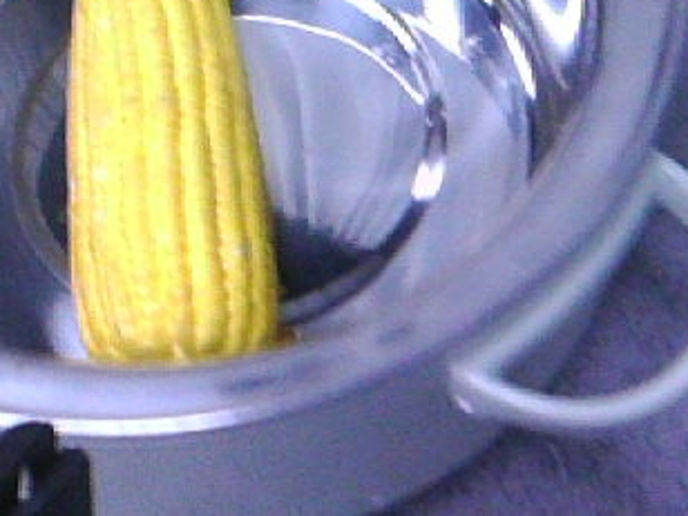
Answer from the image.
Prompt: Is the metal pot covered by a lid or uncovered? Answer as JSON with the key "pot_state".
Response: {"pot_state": "uncovered"}

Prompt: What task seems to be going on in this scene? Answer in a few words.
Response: Putting corn in or taking it out of a pot

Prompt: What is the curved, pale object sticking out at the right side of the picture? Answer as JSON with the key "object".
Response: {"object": "handle"}

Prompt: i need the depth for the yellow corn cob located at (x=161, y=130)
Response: 286 mm.

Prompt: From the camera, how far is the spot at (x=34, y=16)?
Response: 351 mm.

